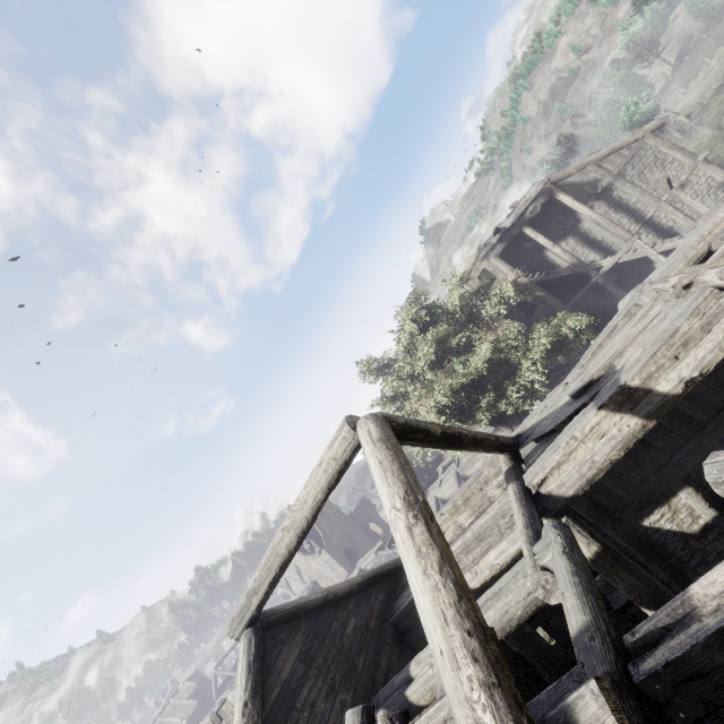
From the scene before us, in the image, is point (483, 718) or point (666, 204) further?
point (666, 204)

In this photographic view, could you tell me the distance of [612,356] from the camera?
7.17 metres

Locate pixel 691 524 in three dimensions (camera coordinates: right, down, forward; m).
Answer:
(7.69, 3.79, 8.45)

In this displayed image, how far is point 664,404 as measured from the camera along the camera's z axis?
19.2 feet

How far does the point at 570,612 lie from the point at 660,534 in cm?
711

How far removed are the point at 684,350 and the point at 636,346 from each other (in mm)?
1032

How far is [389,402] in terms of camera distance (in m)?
17.7

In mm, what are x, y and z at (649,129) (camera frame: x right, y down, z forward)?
(15136, -12222, 19031)

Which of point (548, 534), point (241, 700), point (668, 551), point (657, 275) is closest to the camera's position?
point (548, 534)

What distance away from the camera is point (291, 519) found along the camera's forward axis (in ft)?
18.8

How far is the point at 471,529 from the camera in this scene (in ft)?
24.6

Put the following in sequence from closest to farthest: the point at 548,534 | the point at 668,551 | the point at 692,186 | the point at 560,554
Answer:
the point at 560,554 < the point at 548,534 < the point at 668,551 < the point at 692,186

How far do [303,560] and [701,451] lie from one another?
4525 centimetres

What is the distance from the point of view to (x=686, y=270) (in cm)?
732

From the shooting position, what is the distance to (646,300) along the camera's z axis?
7.62 meters

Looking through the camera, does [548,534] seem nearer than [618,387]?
Yes

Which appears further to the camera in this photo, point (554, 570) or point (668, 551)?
point (668, 551)

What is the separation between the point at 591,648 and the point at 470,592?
1425mm

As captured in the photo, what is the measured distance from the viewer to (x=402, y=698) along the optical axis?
18.5ft

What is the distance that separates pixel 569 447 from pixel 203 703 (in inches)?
2868

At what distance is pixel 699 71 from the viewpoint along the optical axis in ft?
186

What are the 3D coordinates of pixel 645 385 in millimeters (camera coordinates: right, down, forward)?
(4657, 381, 5949)

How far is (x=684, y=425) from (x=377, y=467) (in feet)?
26.7
